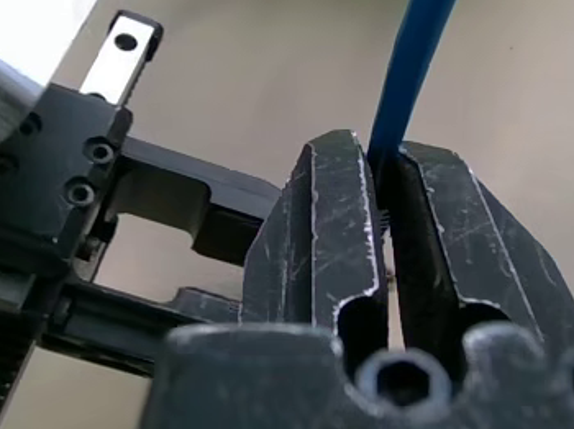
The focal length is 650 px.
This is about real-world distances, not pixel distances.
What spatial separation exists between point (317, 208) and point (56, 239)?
0.058m

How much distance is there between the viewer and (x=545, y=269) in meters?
0.070

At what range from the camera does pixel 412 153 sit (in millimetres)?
89

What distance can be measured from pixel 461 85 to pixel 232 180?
7.1 cm

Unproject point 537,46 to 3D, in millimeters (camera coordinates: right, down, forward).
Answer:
(68, -46, 170)

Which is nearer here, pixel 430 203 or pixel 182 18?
pixel 430 203

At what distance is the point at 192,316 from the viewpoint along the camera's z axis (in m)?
0.138

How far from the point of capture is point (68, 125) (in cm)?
12.3

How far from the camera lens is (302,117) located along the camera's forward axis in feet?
0.628

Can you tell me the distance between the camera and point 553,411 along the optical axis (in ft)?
0.157

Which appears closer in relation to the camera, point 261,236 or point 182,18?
point 261,236

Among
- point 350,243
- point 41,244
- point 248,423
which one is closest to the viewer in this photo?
point 248,423

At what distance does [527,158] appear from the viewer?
0.160 metres

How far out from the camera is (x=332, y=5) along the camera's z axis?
20.5cm

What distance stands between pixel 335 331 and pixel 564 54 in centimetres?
13.6

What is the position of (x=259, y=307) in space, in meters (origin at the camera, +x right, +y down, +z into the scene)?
(-0.003, 0.009, 0.067)

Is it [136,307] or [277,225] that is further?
[136,307]

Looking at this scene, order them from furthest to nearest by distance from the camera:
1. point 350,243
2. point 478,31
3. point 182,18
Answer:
point 182,18 → point 478,31 → point 350,243

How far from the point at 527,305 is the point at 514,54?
0.409 ft

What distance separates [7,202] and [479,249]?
0.269ft

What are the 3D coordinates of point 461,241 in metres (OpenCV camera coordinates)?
(0.020, 0.003, 0.072)

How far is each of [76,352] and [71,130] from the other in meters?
0.047

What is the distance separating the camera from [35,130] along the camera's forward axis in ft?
0.394
